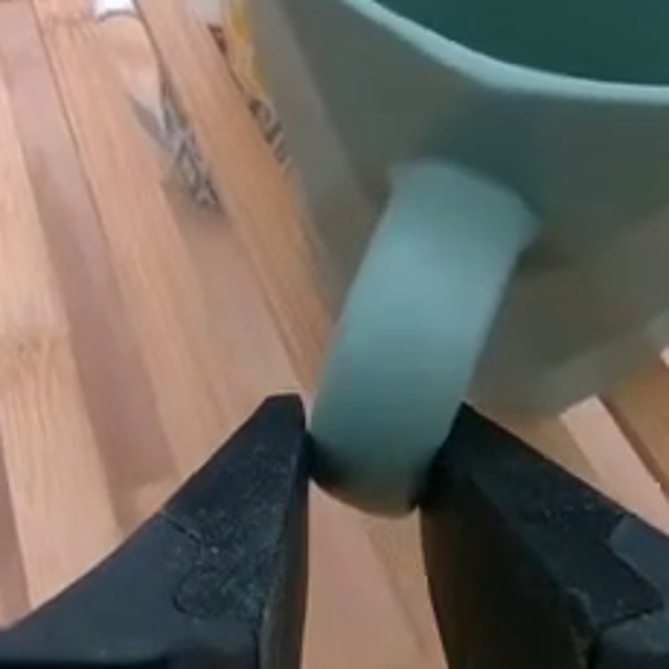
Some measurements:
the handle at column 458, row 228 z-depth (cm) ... 9.3
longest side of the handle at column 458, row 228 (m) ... 0.035
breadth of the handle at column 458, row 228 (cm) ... 1.4
